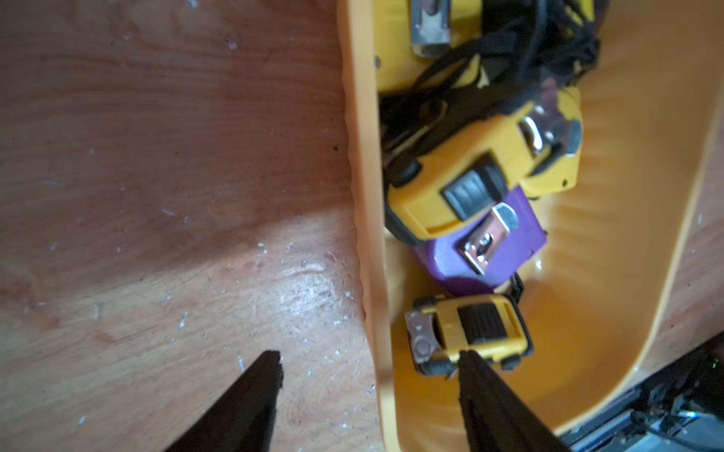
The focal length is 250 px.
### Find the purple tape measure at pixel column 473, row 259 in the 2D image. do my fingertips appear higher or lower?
Lower

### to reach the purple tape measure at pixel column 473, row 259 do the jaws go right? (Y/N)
Y

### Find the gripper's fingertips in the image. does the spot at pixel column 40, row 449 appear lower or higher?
Lower

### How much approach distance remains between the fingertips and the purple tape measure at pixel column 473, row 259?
Approximately 44 mm

